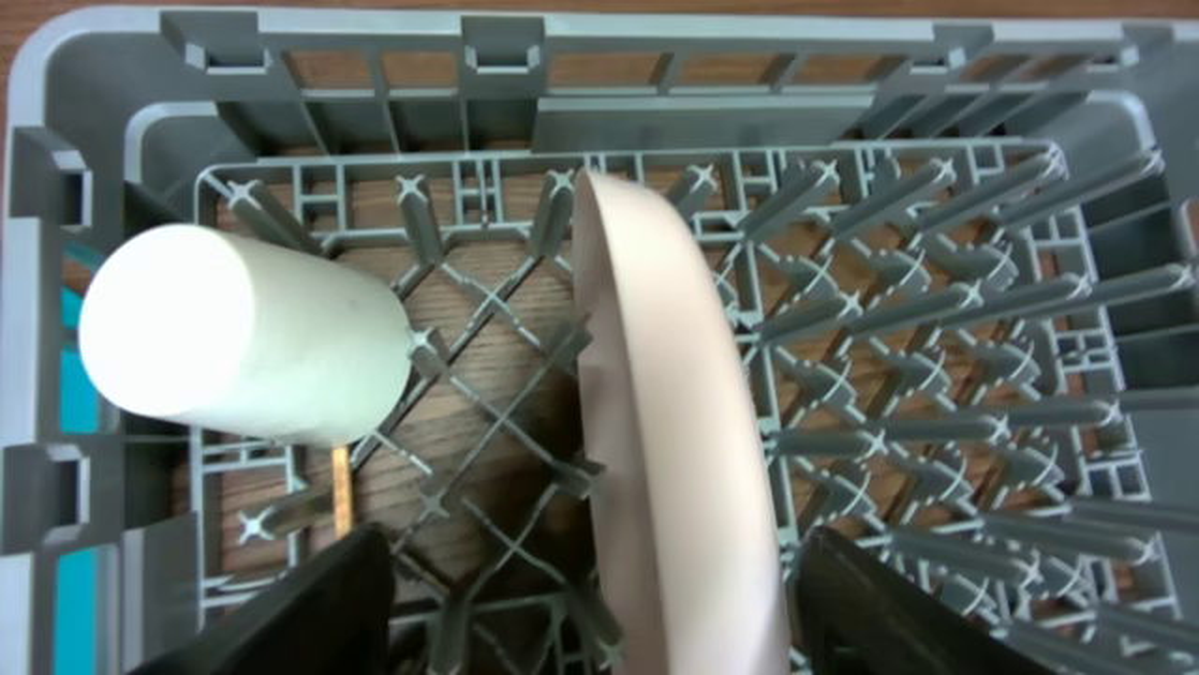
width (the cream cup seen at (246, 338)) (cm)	6
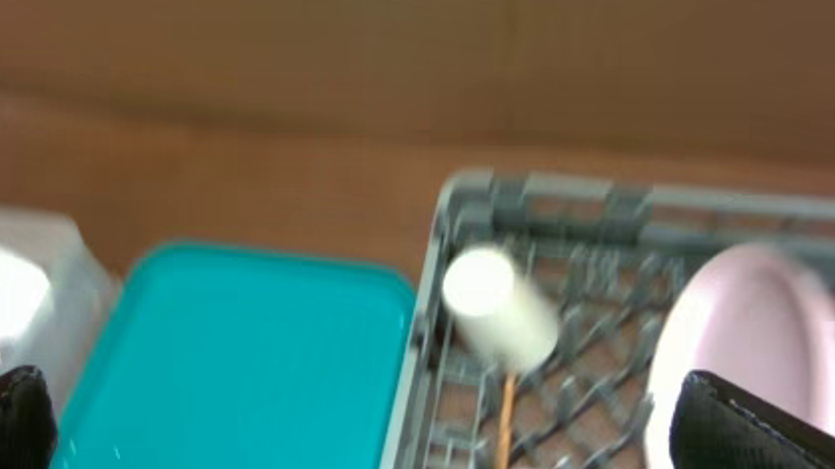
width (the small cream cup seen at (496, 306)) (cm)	7
